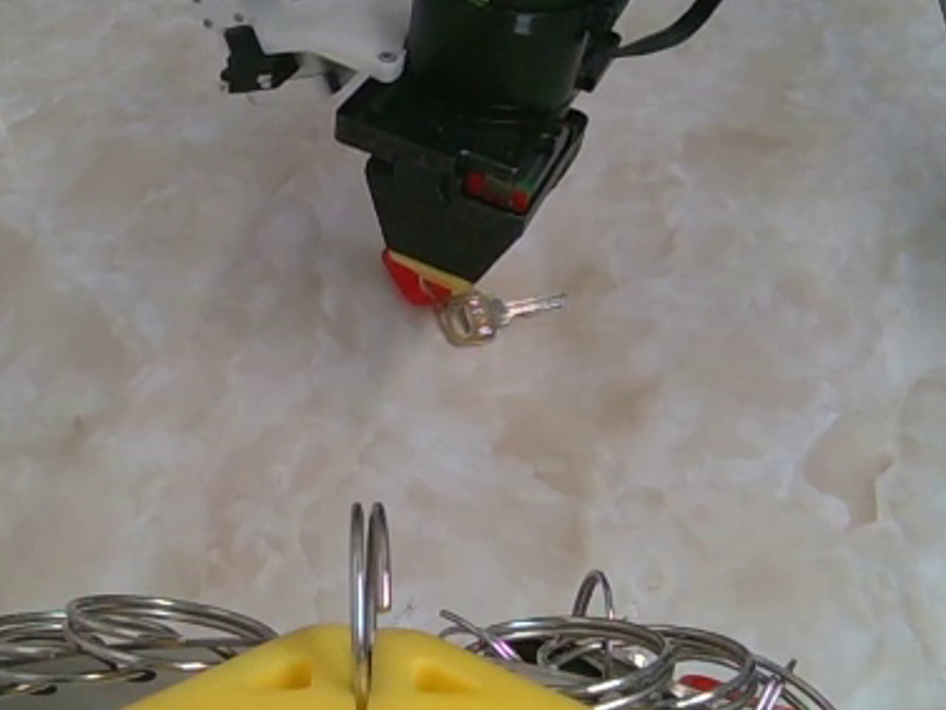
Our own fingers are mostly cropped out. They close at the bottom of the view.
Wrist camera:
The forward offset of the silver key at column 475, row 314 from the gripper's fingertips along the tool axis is 30 centimeters.
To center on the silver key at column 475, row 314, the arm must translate right.
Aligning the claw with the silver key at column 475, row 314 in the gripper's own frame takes 5 centimeters right and 10 centimeters down.
